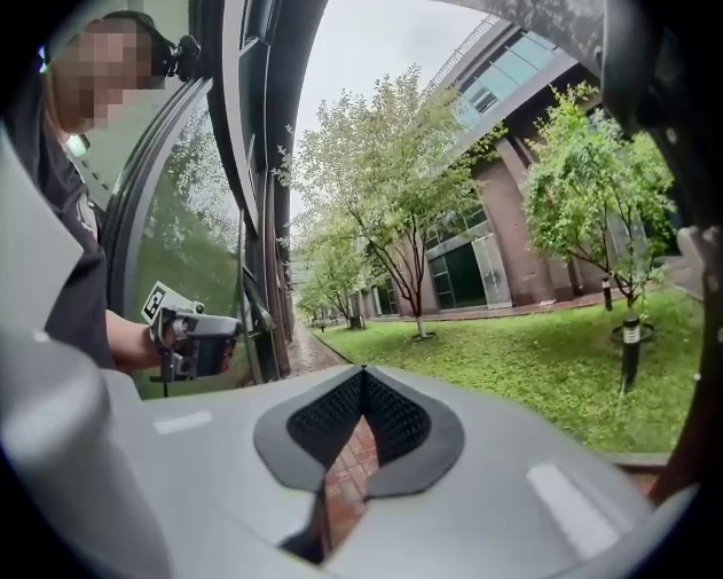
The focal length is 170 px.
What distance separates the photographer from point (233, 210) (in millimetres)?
1559

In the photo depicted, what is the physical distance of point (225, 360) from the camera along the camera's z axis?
233 mm

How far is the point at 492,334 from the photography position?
288.5 cm

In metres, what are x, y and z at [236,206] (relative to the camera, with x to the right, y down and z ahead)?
(-1.487, -0.967, 1.674)

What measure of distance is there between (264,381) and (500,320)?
5162mm

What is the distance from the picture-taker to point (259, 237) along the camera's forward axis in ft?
9.134

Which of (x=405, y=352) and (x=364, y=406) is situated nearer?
(x=364, y=406)

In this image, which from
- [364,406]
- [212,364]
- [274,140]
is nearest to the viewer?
[364,406]

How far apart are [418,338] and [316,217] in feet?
13.153

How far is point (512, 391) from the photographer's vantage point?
1.159m

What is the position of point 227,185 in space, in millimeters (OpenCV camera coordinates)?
(-1353, -1035, 1317)

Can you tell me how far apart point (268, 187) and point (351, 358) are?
433.6cm

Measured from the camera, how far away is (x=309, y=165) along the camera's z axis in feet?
10.457

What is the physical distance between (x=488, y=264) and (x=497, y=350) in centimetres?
417.4

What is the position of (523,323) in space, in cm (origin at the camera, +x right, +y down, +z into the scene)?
(334.9, 74.3, 277.4)

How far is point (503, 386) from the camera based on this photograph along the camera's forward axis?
1288 mm

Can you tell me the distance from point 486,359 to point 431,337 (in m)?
1.888

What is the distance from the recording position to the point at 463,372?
190.8cm

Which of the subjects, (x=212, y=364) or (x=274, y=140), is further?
(x=274, y=140)

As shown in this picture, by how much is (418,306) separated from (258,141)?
503.1 cm

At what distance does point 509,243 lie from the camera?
4.206m

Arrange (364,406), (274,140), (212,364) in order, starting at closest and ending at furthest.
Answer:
(364,406)
(212,364)
(274,140)
